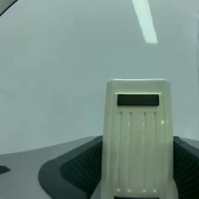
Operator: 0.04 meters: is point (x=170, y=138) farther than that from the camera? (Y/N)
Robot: Y
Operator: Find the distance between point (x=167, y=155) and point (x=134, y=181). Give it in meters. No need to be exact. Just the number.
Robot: 0.03
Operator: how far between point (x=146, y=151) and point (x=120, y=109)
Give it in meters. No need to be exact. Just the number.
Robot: 0.04
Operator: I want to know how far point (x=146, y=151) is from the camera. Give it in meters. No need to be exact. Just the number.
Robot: 0.09
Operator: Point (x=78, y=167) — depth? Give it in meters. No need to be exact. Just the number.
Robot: 0.08
